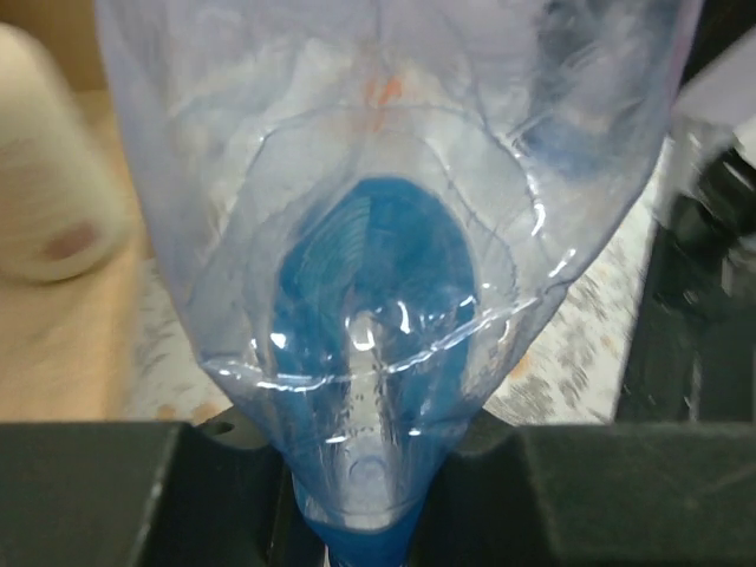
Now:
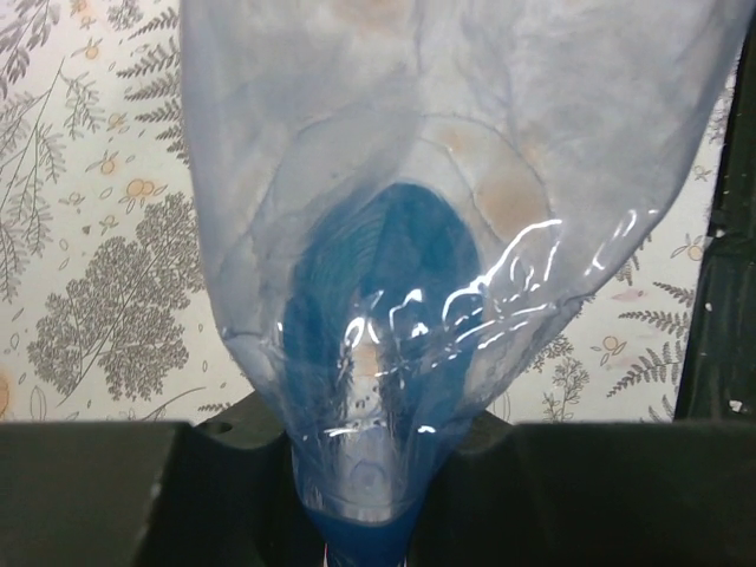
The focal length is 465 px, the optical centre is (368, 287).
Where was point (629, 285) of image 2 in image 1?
[573, 409]
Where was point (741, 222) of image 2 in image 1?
[638, 384]
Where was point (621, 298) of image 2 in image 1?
[569, 415]
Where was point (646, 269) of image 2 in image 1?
[583, 402]
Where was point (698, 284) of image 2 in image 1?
[613, 414]
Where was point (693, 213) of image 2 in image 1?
[611, 375]
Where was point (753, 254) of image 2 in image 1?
[644, 402]
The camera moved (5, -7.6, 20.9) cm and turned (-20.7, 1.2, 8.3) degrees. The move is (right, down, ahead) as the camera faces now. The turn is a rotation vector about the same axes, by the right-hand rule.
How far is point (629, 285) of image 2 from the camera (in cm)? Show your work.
In image 1: (573, 409)
Lens distortion: small
Without the rotation = (573, 409) rotated by (20.7, -1.2, -8.3) degrees = (561, 209)
Shift in y = 209 - 285 = -76 px
Pixels from centre = 209 - 287 = -78 px
Depth = (focal length · move down - pixels from centre · move ahead) / shift = (465 · (-7.6) - (-78) · 20.9) / (-76) = (-3534 - (-1630.2)) / (-76) = -1903.8 / (-76) = 25.1 cm
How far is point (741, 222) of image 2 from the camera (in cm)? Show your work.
In image 1: (638, 384)
Lens distortion: small
Without the rotation = (638, 384) rotated by (20.7, -1.2, -8.3) degrees = (625, 175)
Shift in x = 625 - 741 = -116 px
Pixels from centre = 625 - 368 = 257 px
Depth = (focal length · move right - pixels from centre · move ahead) / shift = (465 · 5 - 257 · 20.9) / (-116) = (2325 - 5371.3) / (-116) = -3046.3 / (-116) = 26.3 cm
